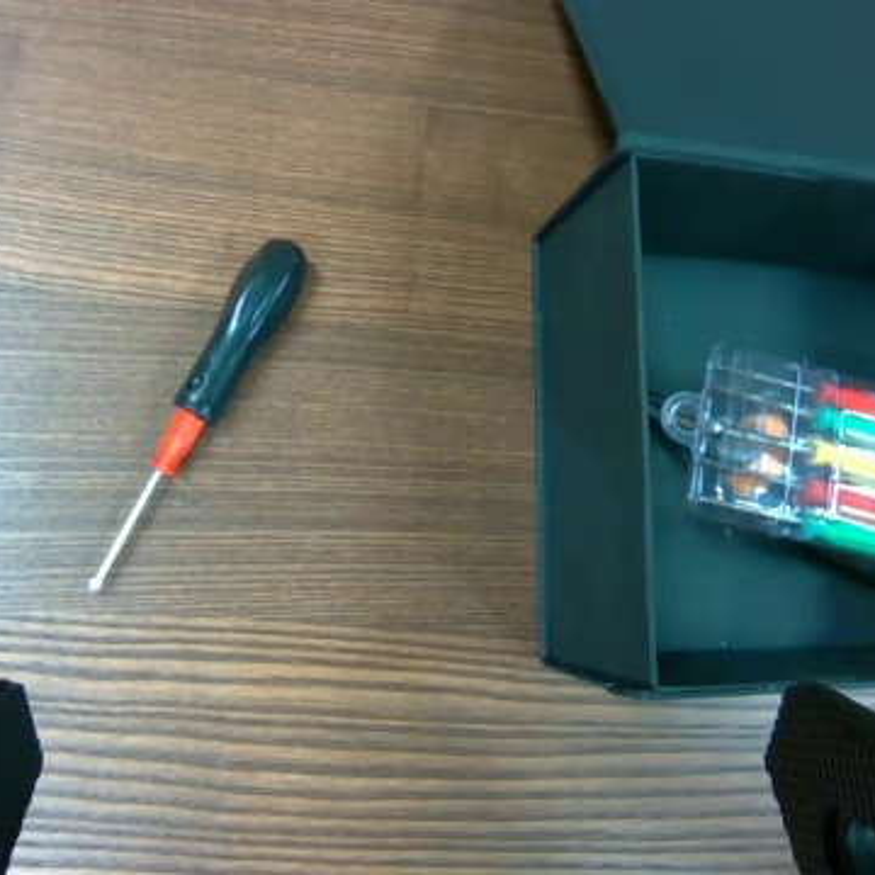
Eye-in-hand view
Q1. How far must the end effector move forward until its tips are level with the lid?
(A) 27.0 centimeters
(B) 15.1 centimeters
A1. A

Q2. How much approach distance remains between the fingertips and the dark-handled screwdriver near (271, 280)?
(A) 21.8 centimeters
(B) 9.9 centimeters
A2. A

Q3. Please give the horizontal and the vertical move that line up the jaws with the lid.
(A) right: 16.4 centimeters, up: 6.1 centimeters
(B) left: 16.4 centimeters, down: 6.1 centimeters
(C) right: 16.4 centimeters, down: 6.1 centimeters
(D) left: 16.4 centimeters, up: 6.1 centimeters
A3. A

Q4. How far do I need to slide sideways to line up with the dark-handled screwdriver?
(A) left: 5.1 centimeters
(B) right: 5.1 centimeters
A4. A

